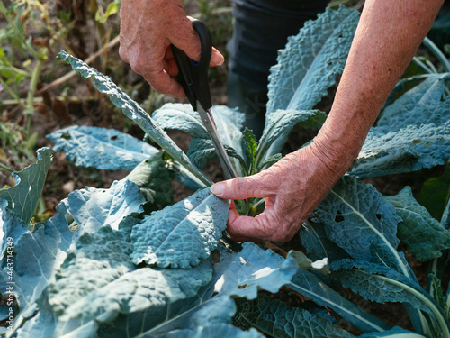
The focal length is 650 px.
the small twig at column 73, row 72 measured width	0.2 in
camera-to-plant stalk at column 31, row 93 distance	33.9 in
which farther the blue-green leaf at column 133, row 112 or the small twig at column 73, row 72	the small twig
